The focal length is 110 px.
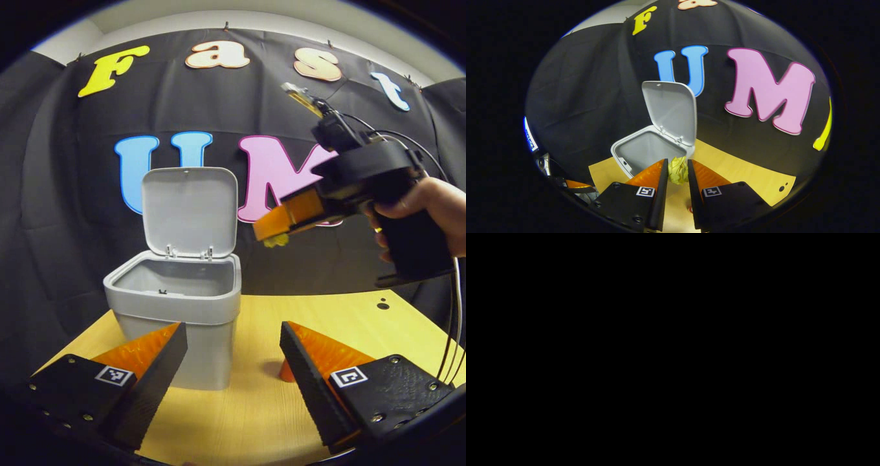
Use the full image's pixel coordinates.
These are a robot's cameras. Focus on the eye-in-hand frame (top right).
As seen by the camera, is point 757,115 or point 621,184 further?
point 757,115

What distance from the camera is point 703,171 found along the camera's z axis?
101 mm

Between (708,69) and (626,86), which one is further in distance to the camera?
(626,86)

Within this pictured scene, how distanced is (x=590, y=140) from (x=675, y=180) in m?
1.102

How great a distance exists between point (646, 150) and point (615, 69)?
28.90 inches

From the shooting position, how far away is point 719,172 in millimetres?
457

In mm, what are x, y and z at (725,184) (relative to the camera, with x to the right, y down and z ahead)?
(42, 62, 62)

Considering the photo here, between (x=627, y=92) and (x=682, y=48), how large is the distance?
63.1cm

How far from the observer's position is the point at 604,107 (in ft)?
2.403

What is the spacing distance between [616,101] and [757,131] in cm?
100.4

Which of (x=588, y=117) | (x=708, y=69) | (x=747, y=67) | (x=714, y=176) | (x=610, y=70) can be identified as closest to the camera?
(x=714, y=176)

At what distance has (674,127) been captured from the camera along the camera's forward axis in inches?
11.82

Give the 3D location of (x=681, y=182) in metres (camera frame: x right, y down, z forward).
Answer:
(0.009, 0.094, 0.114)

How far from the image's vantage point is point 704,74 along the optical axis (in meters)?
0.399

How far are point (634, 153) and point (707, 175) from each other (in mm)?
341

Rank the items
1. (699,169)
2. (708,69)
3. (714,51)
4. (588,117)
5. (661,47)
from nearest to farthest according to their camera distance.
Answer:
(699,169), (714,51), (708,69), (661,47), (588,117)

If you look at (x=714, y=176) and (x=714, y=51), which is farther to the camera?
(x=714, y=51)

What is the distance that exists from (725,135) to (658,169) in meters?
0.486

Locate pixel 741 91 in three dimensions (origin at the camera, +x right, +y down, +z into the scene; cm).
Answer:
(25.3, -12.6, 32.0)

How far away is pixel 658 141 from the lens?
1.301 feet

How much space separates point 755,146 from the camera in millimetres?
383

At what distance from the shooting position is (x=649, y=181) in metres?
0.081

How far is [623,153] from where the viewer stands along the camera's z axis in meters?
0.312
